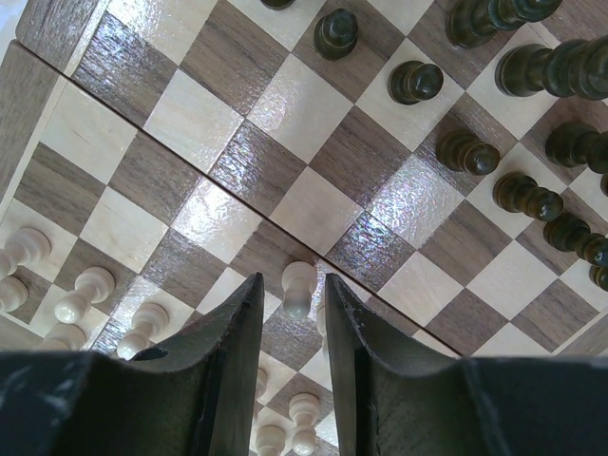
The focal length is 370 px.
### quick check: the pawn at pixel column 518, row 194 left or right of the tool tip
right

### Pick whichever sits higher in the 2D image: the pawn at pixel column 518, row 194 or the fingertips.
the pawn at pixel column 518, row 194

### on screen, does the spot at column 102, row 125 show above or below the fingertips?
above

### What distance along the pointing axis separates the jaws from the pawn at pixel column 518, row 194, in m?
0.021

